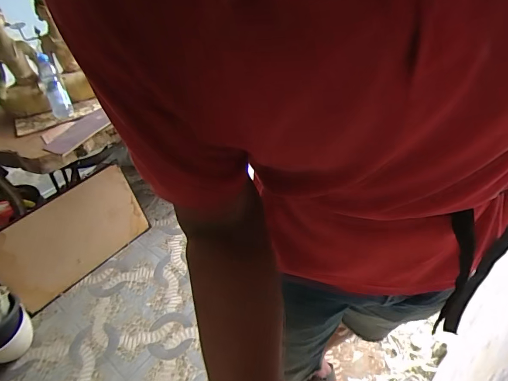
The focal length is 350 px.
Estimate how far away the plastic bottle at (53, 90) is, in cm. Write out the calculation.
Opposite edges: (39, 52), (66, 118)
Physical size ≈ 26.6 cm
Apparent size = sqrt((66 - 39)^2 + (118 - 52)^2) = 71 px
Depth = focal length * physical size / apparent size = 350 * 26.6 / 71 = 131.1 cm
